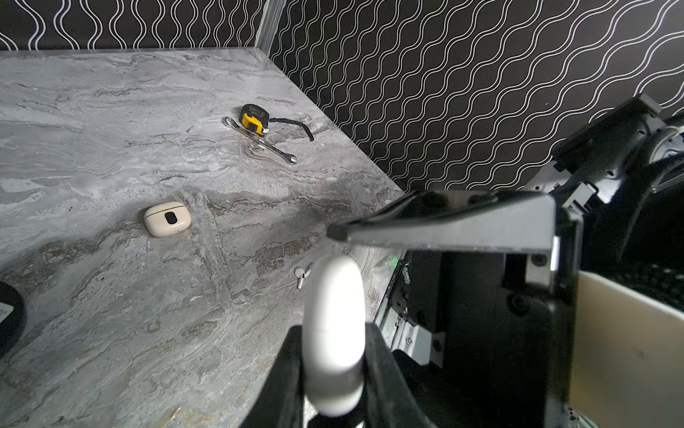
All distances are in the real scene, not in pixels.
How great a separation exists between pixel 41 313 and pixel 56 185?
0.159 meters

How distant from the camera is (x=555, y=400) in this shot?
0.099 metres

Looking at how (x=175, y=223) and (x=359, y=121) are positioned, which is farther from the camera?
(x=359, y=121)

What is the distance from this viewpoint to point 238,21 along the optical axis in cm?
71.1

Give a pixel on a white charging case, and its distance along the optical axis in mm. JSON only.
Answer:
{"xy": [333, 328], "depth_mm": 76}

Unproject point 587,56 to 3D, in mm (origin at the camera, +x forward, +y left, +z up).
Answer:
(483, -482, 289)

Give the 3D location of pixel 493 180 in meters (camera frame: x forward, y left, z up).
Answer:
(0.667, -0.402, 0.085)

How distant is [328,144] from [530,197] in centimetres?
64.6

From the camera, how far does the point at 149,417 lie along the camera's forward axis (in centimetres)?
26.7

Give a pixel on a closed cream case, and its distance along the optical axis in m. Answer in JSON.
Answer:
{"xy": [167, 218], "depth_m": 0.351}

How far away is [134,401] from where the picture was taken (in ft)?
0.876

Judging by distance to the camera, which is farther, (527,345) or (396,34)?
(396,34)

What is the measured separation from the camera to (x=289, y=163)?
57.8 centimetres

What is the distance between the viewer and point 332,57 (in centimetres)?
75.2

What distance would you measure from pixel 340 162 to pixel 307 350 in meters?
0.633

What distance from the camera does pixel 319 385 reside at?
0.227ft

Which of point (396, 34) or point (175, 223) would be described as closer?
point (175, 223)

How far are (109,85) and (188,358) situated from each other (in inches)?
18.45

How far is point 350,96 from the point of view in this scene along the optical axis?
30.59 inches
